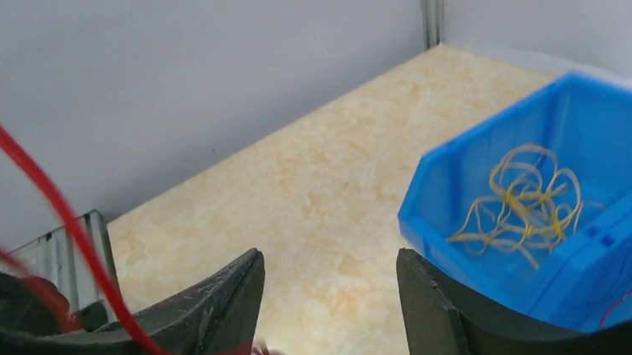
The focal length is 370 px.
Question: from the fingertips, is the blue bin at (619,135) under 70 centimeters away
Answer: Yes.

